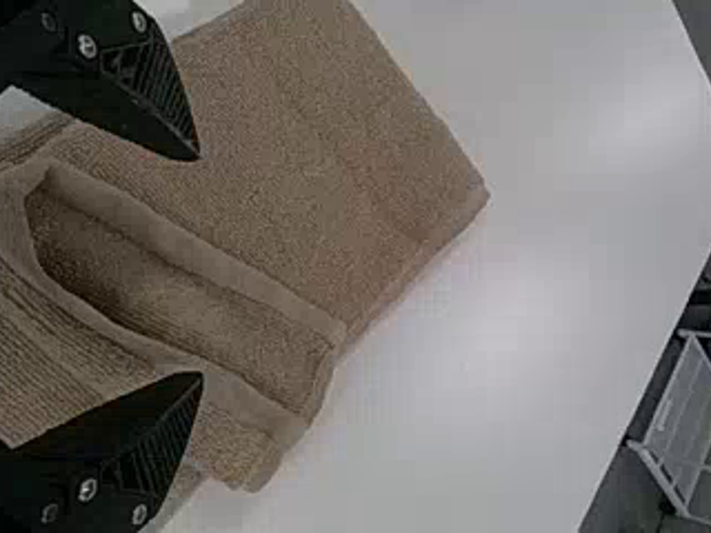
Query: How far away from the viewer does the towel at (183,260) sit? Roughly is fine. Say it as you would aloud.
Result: twenty-two centimetres
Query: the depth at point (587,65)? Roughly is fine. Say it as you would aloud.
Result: forty-one centimetres
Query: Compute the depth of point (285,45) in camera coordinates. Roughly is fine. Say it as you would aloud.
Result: twenty-five centimetres
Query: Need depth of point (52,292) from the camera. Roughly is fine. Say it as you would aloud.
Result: nineteen centimetres
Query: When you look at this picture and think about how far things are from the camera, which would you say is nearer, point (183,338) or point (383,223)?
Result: point (183,338)
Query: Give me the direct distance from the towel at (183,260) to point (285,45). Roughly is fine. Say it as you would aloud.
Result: twelve centimetres
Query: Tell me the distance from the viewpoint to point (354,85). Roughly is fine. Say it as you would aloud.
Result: twenty-seven centimetres
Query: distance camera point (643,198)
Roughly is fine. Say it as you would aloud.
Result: forty-four centimetres
